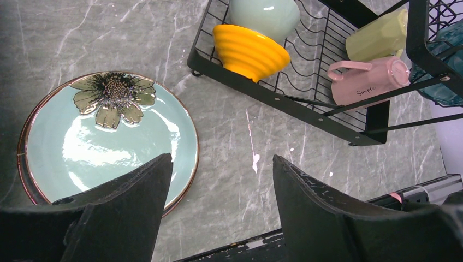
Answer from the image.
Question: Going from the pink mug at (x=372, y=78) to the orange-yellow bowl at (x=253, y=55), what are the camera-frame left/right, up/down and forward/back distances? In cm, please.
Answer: Left 21.5 cm, then up 1.1 cm, then back 8.7 cm

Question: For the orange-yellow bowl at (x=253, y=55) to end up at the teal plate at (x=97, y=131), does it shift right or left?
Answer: Left

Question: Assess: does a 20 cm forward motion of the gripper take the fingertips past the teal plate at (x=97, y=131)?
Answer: Yes

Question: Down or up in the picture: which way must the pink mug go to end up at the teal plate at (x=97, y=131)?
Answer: Down

